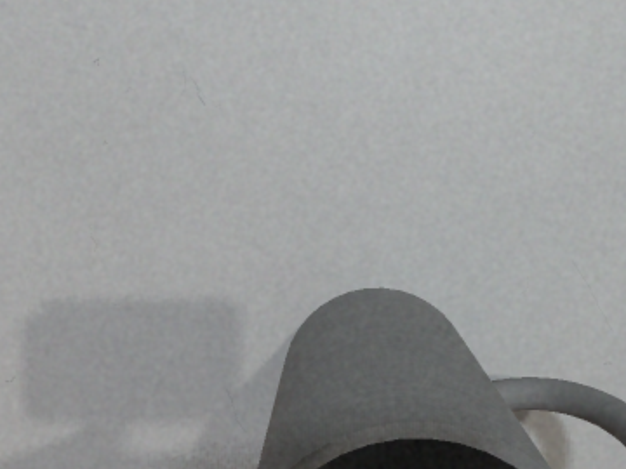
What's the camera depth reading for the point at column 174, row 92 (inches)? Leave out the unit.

8.1

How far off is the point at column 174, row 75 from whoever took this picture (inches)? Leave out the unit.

8.1

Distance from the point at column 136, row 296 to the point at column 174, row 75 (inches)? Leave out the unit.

3.1

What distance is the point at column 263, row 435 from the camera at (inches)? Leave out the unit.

8.7

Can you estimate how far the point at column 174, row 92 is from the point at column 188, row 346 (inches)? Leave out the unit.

3.5

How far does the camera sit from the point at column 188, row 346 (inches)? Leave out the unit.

8.6

